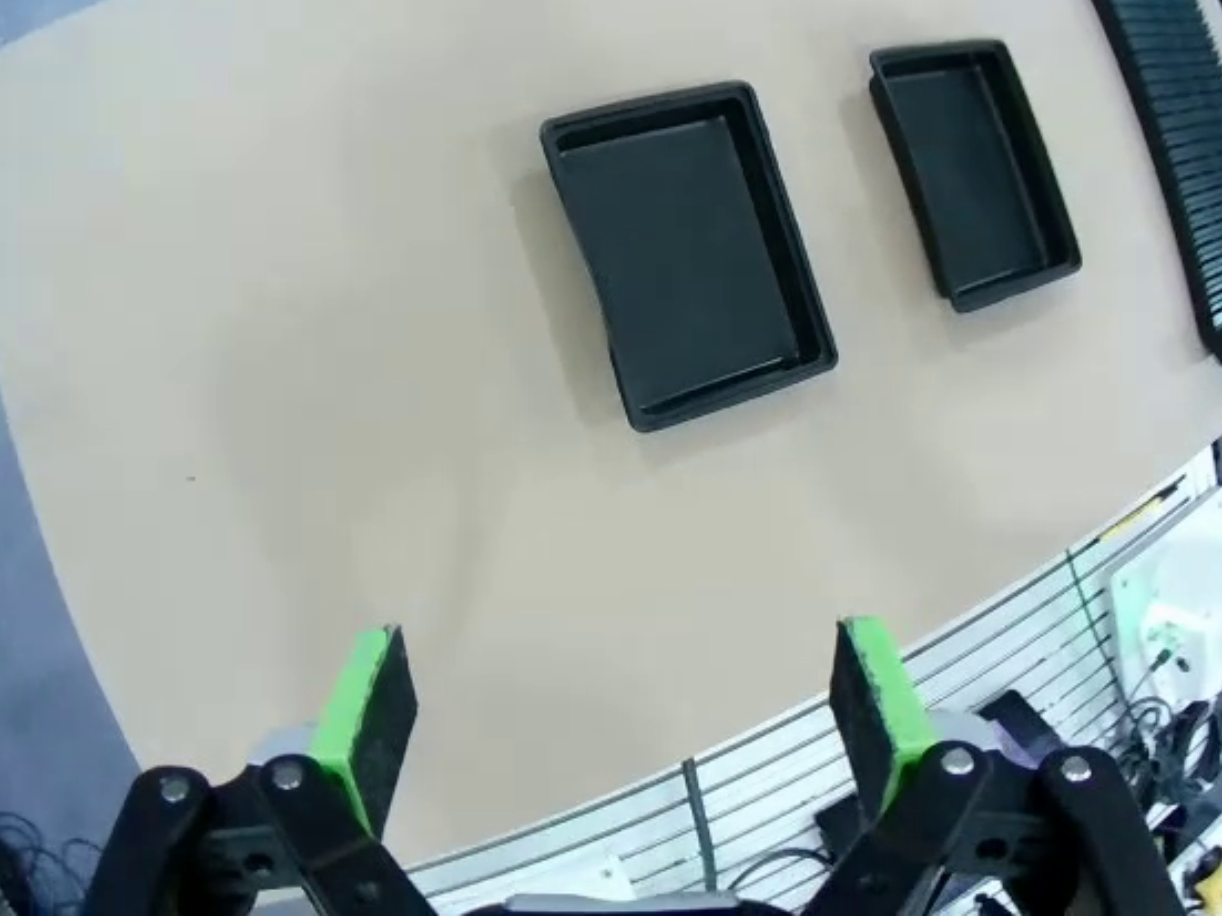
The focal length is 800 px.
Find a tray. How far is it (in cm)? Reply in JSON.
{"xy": [668, 178], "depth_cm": 48.8}
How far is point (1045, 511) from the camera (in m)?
0.56
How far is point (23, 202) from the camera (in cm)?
38.9
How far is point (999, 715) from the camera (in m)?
0.68
